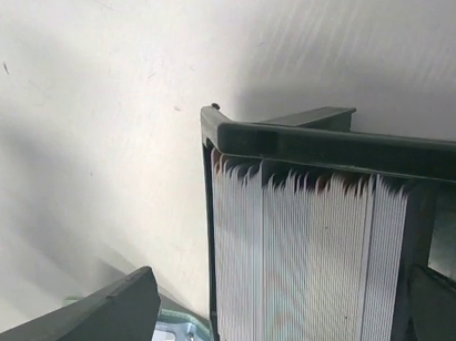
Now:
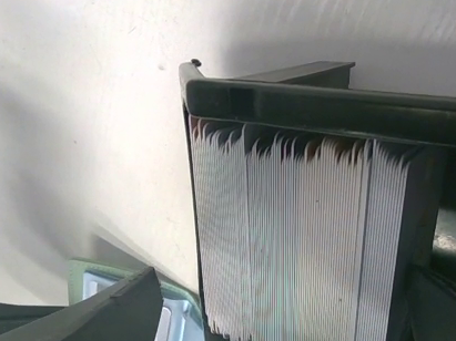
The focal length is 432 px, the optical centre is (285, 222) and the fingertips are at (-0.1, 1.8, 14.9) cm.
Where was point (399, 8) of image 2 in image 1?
[392, 63]
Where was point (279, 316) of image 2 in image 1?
[287, 334]
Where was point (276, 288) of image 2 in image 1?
[285, 309]
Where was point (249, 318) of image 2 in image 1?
[259, 337]
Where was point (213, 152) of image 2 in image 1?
[232, 184]
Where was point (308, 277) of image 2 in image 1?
[317, 298]
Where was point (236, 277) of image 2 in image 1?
[248, 299]
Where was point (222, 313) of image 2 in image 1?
[234, 334]
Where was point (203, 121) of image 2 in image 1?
[225, 157]
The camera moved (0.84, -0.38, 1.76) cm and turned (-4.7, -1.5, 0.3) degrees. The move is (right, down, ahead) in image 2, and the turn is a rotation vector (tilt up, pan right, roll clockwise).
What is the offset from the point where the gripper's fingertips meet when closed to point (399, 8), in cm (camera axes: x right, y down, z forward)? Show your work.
In image 1: (392, 63)
Lens distortion: small, but the shift is too small to rely on once the turn is undone
Depth by eye ≈ 15.4 cm
Right of the camera = (x - centre x) × depth / focal length = (399 - 285) × 15.4 / 432 = 4.1 cm
Down from the camera = (y - centre y) × depth / focal length = (8 - 222) × 15.4 / 432 = -7.6 cm
From the fingertips = (right, down, depth) - fingertips = (4.1, -7.6, 15.4) - (-0.1, 1.8, 14.9) = (4.2, -9.4, 0.5) cm
Between the fingers? no
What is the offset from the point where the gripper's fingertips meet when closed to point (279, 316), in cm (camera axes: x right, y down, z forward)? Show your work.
In image 1: (287, 334)
Lens distortion: small
Corrected for the turn = (287, 334) rotated by (4.7, 1.5, -0.3) degrees = (299, 297)
Parallax in x = 299 - 279 = 20 px
Pixels from centre = 299 - 285 = 14 px
Depth = (focal length × move right - pixels from centre × move ahead) / parallax = (432 × 0.84 - 14 × 1.76) / 20 = (362.88 - 24.64) / 20 = 338.24 / 20 = 16.9 cm
Right of the camera = (x - centre x) × depth / focal length = (279 - 285) × 16.9 / 432 = -0.2 cm
Down from the camera = (y - centre y) × depth / focal length = (316 - 222) × 16.9 / 432 = 3.7 cm
From the fingertips = (right, down, depth) - fingertips = (-0.2, 3.7, 16.9) - (-0.1, 1.8, 14.9) = (-0.1, 1.9, 2.0) cm
Between the fingers? no
